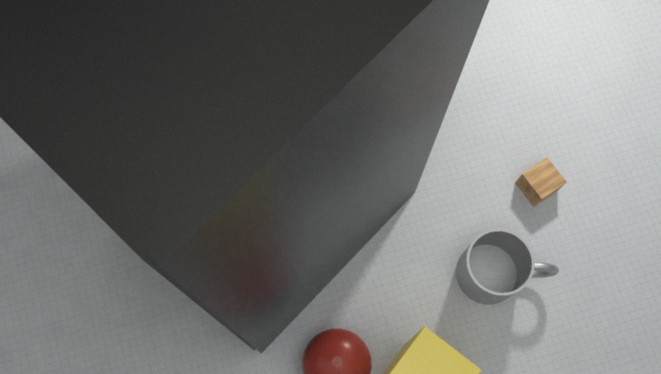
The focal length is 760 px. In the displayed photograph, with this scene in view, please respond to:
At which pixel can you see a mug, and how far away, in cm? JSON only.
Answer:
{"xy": [498, 266], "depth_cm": 93.8}

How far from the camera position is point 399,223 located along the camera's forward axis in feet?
3.144

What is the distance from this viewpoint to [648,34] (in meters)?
1.034

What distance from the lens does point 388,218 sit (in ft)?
3.100

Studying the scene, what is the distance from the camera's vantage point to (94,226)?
3.139 feet

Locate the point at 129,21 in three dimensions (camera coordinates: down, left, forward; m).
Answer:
(-0.089, 0.108, 0.405)

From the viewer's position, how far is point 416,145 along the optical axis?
71.1 centimetres

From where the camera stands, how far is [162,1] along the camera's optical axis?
40.9cm

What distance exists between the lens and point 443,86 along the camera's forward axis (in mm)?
605

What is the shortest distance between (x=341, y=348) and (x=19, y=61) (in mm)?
537

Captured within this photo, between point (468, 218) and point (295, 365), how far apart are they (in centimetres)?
28.3

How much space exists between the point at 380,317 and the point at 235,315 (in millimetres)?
347

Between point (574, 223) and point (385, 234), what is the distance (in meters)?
0.241

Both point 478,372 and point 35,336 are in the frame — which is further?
point 35,336

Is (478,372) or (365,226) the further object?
(365,226)

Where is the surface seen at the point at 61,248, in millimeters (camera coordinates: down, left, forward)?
(78, 337, 948)

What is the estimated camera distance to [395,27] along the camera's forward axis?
0.404m

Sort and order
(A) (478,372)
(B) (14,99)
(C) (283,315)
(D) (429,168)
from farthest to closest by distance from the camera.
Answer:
(D) (429,168) > (C) (283,315) > (A) (478,372) > (B) (14,99)
